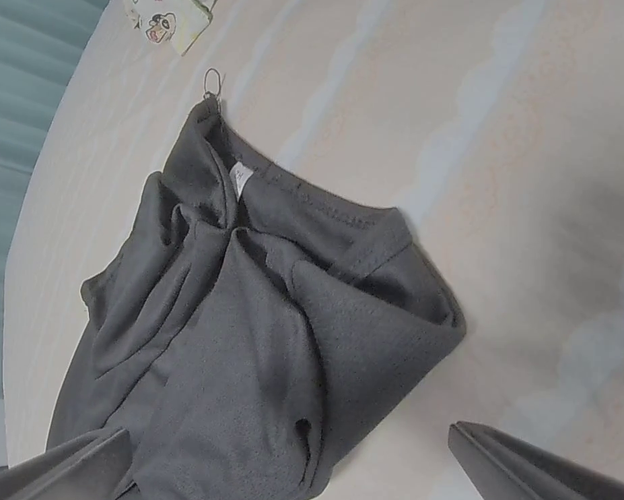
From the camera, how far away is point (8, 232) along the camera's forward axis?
1.35 m

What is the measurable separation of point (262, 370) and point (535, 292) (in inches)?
3.90

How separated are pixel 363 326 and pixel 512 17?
0.13m

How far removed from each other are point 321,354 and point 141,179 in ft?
0.81

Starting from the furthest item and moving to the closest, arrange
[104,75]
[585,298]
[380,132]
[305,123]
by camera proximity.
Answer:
[104,75] → [305,123] → [380,132] → [585,298]

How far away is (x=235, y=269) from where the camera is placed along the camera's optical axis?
0.523 feet

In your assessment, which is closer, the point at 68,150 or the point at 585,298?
the point at 585,298

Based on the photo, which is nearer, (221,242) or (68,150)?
(221,242)

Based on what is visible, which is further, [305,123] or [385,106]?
[305,123]

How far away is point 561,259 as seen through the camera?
0.09 metres

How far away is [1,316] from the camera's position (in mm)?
1522

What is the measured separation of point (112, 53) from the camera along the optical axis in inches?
20.88

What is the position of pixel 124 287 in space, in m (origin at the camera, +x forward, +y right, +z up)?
(0.211, -0.123, -0.025)

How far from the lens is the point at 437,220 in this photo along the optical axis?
0.12 meters

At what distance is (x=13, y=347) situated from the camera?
64.0 centimetres

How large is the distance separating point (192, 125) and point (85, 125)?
471 mm

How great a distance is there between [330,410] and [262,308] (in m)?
0.05

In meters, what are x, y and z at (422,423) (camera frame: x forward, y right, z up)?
(0.104, 0.036, -0.055)

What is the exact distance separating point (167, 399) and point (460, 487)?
0.15 metres

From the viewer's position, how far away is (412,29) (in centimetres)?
14.0

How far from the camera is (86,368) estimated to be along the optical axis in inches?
10.52

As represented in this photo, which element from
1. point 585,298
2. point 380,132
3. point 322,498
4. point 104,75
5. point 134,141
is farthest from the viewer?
point 104,75

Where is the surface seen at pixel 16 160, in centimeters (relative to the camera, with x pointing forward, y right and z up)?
(122.3, -131.4, 41.2)
